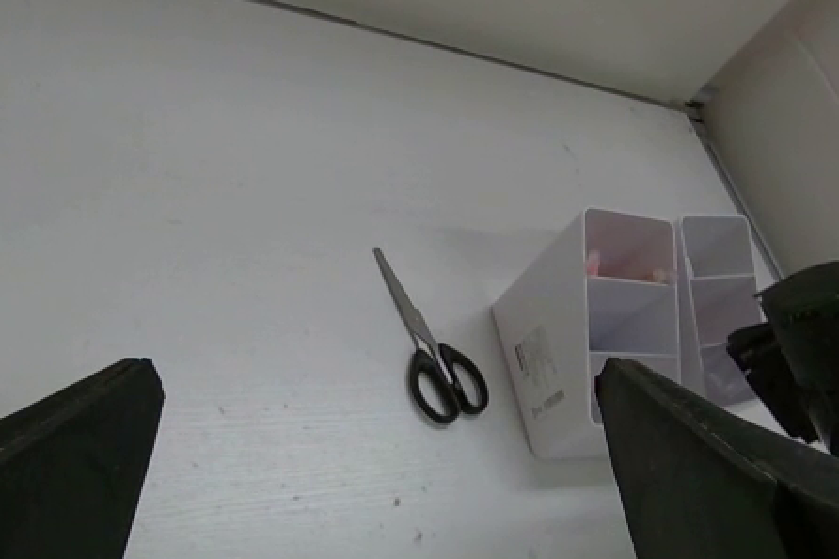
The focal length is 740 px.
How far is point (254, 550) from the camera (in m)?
0.434
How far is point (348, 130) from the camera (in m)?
0.668
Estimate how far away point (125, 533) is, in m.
0.133
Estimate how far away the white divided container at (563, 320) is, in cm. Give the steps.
Physical size: about 13.8 cm
Opposite edges: (502, 336), (678, 330)
Size in pixels = sqrt((678 - 502)^2 + (336 - 330)^2) = 176 px
Depth = focal length * physical size / size in pixels = 740 * 13.8 / 176 = 58.0 cm
